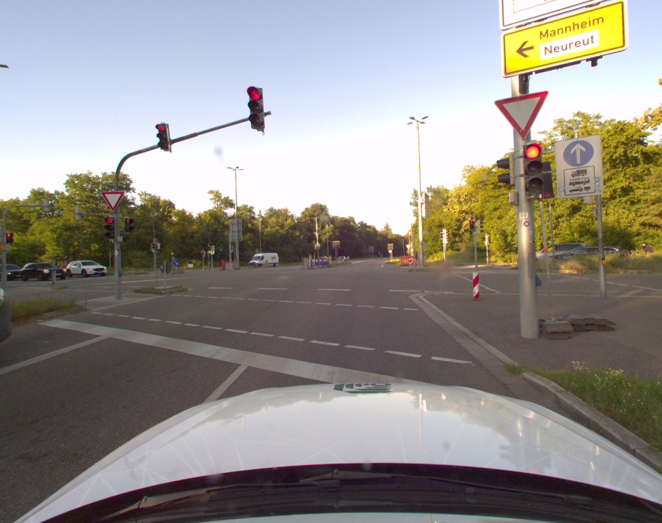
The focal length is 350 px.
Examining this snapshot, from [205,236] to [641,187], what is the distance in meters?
67.2

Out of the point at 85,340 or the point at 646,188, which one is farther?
the point at 646,188

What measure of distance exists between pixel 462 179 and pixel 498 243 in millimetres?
27621

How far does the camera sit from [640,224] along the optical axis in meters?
32.6

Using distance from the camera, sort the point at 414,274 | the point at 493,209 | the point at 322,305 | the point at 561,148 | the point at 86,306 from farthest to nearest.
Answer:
the point at 493,209
the point at 414,274
the point at 86,306
the point at 322,305
the point at 561,148

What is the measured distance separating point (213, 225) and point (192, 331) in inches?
2555

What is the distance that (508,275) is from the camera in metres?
16.6

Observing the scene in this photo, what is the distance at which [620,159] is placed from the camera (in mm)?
38829

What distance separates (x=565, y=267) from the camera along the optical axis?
17.0 metres

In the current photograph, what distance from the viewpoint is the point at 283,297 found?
12.3 m

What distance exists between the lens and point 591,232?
3462 centimetres

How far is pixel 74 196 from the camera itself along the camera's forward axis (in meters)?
66.3

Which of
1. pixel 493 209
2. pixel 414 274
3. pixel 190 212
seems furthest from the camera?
pixel 190 212

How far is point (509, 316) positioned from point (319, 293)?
23.6 ft

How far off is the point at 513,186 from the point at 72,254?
89.4m

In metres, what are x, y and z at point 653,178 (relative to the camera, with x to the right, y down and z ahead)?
(33.63, -8.51, 33.65)

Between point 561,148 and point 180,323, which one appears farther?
point 180,323

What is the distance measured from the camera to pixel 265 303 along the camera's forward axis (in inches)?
425

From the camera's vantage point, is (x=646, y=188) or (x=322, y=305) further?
(x=646, y=188)

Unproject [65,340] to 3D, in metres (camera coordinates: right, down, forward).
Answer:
(-4.92, 1.44, 6.99)

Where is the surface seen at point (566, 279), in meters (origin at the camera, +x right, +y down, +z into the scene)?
(9.83, 0.75, 13.86)

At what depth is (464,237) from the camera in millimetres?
59860

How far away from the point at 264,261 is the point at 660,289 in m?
57.0
